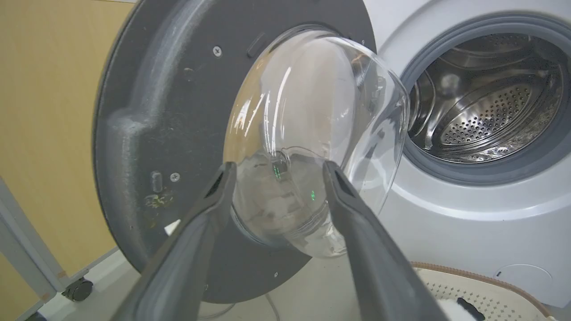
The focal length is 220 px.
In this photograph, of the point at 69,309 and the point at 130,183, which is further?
the point at 69,309

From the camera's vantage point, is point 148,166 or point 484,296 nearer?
point 148,166

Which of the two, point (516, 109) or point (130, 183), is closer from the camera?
point (130, 183)

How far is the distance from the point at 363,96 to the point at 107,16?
2.171 feet

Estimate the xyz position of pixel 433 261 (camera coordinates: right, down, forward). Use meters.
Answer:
(0.408, 0.288, 0.579)

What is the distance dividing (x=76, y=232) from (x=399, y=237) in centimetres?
86.9

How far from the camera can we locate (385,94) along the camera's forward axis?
248mm

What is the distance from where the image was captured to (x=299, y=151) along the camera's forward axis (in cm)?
20.4

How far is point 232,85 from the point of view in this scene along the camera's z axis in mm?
197

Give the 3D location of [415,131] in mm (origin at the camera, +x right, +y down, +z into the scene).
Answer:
(497, -92, 817)

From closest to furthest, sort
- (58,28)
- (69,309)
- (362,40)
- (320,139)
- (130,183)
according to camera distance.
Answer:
1. (130,183)
2. (320,139)
3. (362,40)
4. (58,28)
5. (69,309)

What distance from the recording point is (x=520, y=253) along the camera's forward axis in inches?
18.50

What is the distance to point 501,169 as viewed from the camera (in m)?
0.451

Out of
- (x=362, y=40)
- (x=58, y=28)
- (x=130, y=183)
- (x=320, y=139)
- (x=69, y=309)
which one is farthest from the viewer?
(x=69, y=309)

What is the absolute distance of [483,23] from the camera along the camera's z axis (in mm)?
364

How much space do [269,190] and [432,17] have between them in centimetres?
45.3

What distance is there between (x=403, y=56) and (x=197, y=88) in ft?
1.434

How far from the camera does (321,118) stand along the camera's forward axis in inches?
8.40

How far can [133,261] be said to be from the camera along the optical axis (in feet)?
0.571

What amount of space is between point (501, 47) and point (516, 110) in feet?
0.670

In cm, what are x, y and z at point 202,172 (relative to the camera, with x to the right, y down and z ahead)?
(-7.2, 1.5, 19.6)

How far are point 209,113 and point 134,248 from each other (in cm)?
12.5

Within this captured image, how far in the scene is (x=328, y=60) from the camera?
0.214 meters
